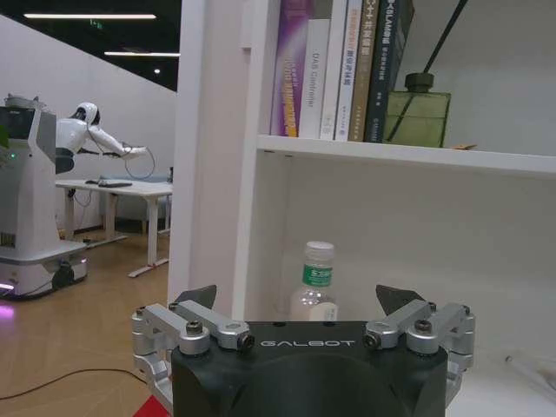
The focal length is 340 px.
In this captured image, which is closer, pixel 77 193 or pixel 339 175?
pixel 339 175

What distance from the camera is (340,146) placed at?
0.427 metres

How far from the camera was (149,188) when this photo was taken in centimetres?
339.6

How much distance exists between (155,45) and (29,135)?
4.296 m

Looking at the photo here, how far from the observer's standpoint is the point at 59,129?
8.279 ft

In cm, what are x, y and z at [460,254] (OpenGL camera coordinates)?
(33.8, -8.0, -63.3)

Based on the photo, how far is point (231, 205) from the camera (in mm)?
735

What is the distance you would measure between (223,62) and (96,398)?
1498 mm

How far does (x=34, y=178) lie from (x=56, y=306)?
85.3 cm

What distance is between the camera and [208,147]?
0.732 metres

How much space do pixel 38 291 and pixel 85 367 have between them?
0.975 meters

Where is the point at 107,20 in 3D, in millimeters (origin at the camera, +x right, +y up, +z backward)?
(-3120, 3491, -6171)

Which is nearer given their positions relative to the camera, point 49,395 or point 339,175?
point 339,175

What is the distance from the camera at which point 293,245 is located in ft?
2.302

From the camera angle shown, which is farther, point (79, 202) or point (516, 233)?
point (79, 202)

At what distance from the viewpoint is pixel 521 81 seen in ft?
1.901

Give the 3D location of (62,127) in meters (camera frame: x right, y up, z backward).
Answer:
(-1.616, 0.636, -2.541)

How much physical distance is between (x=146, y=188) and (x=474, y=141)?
10.316ft

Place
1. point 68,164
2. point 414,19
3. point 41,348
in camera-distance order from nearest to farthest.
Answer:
point 414,19, point 41,348, point 68,164

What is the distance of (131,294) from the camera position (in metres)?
2.537

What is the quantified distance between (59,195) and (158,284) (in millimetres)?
1669

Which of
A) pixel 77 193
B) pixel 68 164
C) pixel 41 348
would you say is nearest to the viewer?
pixel 41 348

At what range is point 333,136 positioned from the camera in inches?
18.92
